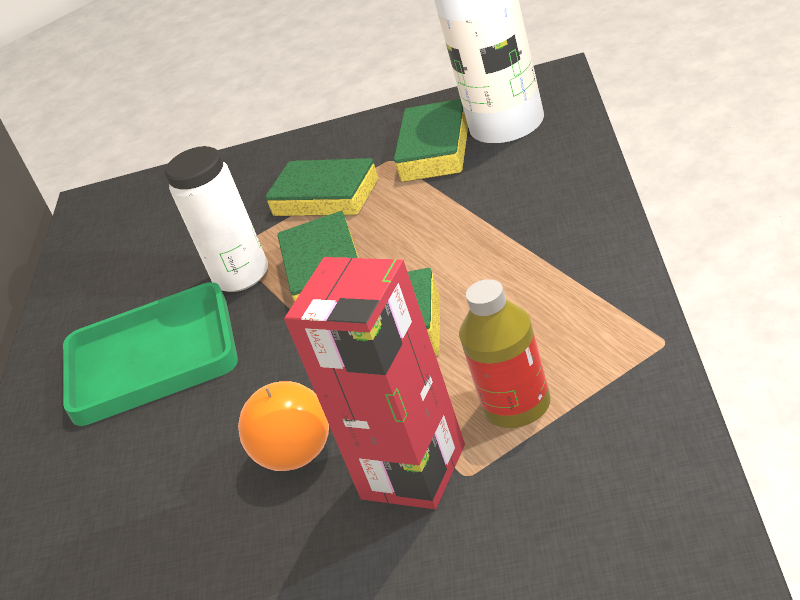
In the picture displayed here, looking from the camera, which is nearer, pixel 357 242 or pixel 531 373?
pixel 531 373

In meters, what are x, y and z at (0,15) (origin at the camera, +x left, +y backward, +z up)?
(1.209, -3.699, 0.861)

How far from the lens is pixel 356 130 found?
1.492m

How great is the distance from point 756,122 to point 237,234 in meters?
1.429

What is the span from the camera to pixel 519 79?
1342 millimetres

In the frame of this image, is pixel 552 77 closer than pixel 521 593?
No

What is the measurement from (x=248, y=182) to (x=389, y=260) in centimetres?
59.1

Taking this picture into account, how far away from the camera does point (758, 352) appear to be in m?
1.885

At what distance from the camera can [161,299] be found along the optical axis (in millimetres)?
1286

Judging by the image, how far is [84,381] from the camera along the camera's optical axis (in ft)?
4.060

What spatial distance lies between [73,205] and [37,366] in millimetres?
316

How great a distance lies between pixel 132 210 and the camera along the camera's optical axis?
1487mm

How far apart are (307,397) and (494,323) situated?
0.178 metres

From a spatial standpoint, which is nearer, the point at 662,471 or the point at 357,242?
the point at 662,471

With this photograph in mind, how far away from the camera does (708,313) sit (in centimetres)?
198.3

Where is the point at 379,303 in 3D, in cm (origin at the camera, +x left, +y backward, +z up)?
(1.5, -87.7, -0.3)

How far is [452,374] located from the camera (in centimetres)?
110.1
